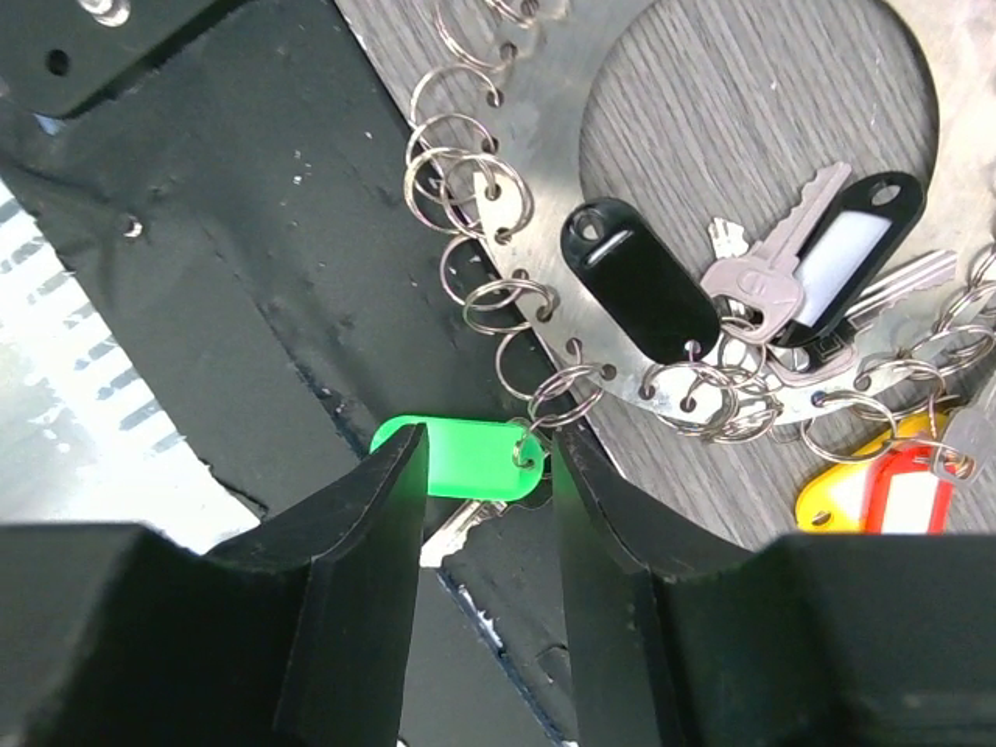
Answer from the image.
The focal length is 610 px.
To centre the yellow-red tag at 887,481 in a zoomed-in view, which direction should the image itself be dragged, right or left?
=> left
If someone pokes the left side of the black tag at 638,280 from the camera's perspective, does it slide farther or closer with respect to the silver key at 453,533?
=> farther
Which way would a fan aimed from the black tag at 638,280 at the green tag at 467,459 push the air, right or left as seen by the camera?
=> left
If the gripper pulled the yellow-red tag at 887,481 sideways toward itself, which way would the yellow-red tag at 887,481 slide, left or right, from the camera's view?
=> left
